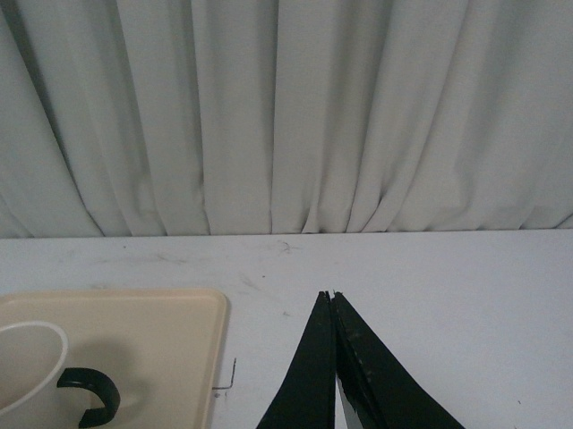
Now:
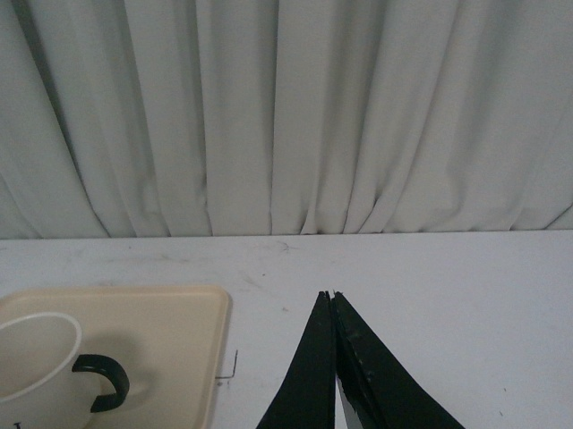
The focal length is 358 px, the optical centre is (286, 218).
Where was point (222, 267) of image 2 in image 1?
[220, 268]
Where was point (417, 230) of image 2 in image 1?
[423, 228]
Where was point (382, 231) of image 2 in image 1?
[387, 230]
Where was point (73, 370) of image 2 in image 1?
[58, 385]
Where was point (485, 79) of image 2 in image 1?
[498, 70]
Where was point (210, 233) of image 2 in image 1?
[208, 232]
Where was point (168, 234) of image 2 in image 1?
[165, 233]
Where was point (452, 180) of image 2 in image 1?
[460, 178]
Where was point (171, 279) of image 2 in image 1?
[167, 281]
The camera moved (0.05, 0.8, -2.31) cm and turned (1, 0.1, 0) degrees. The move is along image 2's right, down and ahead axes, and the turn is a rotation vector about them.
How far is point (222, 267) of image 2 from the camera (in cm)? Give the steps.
Match in image 1: (220, 268)
Lens distortion: small
Without the rotation = (220, 268) rotated by (-1, -0.1, 0) degrees = (219, 274)
Shift in y = 274 - 267 = 7 px, too small to triangulate
Estimated depth ~ 53.8 cm
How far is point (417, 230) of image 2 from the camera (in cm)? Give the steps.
Match in image 1: (423, 228)
Lens distortion: small
Without the rotation = (423, 228) rotated by (-1, -0.1, 0) degrees = (422, 234)
Shift in x = 422 - 417 = 5 px, too small to triangulate
Estimated depth ~ 61.3 cm
